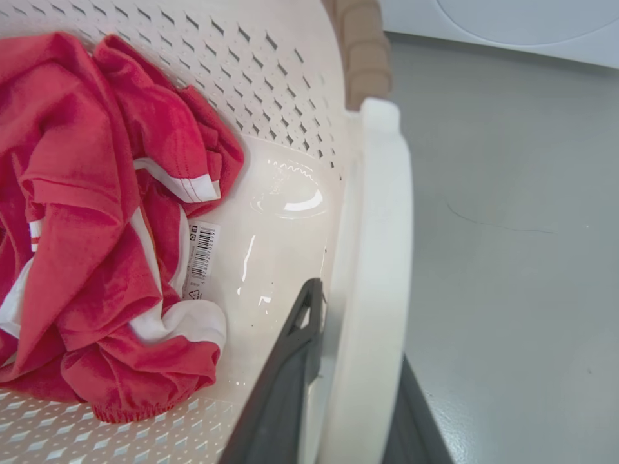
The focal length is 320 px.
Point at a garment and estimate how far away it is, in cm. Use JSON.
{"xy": [77, 153], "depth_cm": 14.5}
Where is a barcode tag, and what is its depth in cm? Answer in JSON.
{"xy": [203, 229], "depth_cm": 21.2}
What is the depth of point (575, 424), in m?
0.186
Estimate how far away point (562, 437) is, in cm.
18.7
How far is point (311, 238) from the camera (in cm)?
20.6
